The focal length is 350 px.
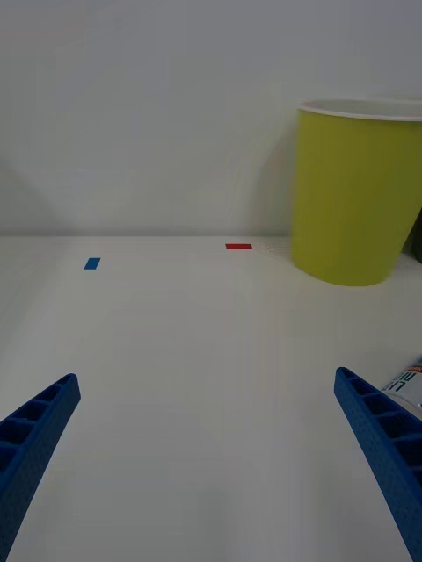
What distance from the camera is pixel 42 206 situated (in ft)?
1.991

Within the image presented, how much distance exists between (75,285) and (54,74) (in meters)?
0.310

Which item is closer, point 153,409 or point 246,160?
point 153,409

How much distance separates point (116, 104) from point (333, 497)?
556mm

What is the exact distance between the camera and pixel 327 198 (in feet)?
1.464

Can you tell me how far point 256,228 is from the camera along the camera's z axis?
63.7cm

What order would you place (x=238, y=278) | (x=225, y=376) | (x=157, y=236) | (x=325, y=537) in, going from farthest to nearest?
(x=157, y=236)
(x=238, y=278)
(x=225, y=376)
(x=325, y=537)

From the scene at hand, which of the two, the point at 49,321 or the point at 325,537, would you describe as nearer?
the point at 325,537

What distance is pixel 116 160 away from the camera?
0.565m

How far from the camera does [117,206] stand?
0.610 metres

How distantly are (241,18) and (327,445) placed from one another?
53.2 cm

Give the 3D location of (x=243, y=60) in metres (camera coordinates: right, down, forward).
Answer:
(0.048, -0.321, 0.493)

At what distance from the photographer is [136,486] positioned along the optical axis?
0.253m

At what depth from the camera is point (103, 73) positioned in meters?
0.498

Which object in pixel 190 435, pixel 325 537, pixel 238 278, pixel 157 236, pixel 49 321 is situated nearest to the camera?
pixel 325 537

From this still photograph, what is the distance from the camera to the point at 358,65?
50.0 cm

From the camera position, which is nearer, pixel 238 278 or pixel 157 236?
pixel 238 278

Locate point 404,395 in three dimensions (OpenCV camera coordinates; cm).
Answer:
(16.1, 9.3, 28.2)

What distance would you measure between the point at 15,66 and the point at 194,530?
0.608 meters

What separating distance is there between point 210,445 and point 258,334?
158mm

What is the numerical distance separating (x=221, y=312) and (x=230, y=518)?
246 mm

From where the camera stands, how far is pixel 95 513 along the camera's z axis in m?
0.236

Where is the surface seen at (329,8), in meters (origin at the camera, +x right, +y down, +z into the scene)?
(0.162, -0.372, 0.464)
